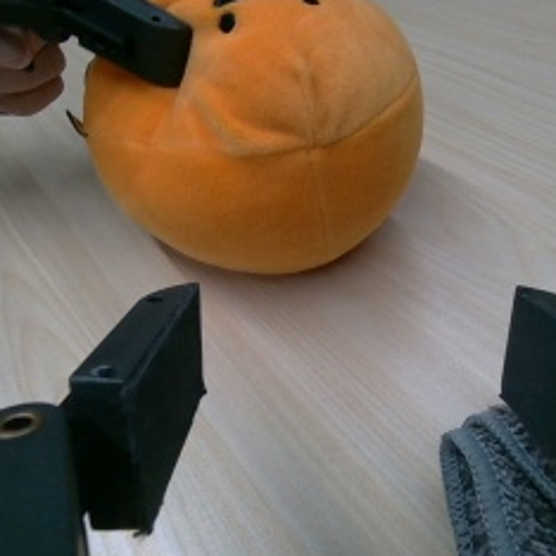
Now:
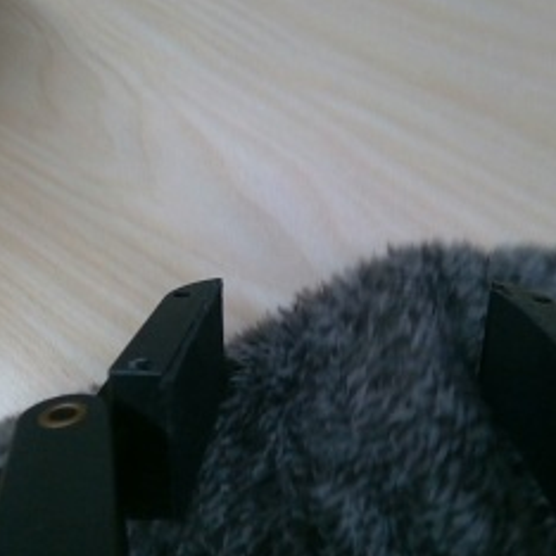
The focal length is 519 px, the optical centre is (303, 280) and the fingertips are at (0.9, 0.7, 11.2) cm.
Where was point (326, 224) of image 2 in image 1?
out of view
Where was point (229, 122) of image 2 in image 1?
out of view
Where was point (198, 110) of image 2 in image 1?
out of view
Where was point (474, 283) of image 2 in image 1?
out of view
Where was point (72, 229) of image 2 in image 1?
[482, 308]
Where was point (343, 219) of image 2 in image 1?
out of view
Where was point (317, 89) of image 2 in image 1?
out of view
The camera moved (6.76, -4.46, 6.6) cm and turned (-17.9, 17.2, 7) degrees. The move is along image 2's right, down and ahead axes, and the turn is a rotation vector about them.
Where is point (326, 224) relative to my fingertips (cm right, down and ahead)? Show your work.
Same point in image 1: out of view, so can't triangulate
Depth ≈ 14.4 cm
Right of the camera = (x - centre x) · depth / focal length = (326 - 303) · 14.4 / 519 = 0.6 cm
Down from the camera = (y - centre y) · depth / focal length = (224 - 280) · 14.4 / 519 = -1.6 cm
Offset = (right, down, depth) - fingertips = (0.6, -1.6, 14.4) - (0.9, 0.7, 11.2) = (-0.3, -2.3, 3.2) cm
Is that point where the fingertips would close? no
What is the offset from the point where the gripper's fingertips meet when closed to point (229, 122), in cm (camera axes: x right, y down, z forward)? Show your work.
Same point in image 1: out of view, so can't triangulate
Depth ≈ 15.8 cm
Right of the camera = (x - centre x) · depth / focal length = (229 - 303) · 15.8 / 519 = -2.3 cm
Down from the camera = (y - centre y) · depth / focal length = (122 - 280) · 15.8 / 519 = -4.8 cm
Offset = (right, down, depth) - fingertips = (-2.3, -4.8, 15.8) - (0.9, 0.7, 11.2) = (-3.2, -5.5, 4.6) cm
Is that point where the fingertips would close? no
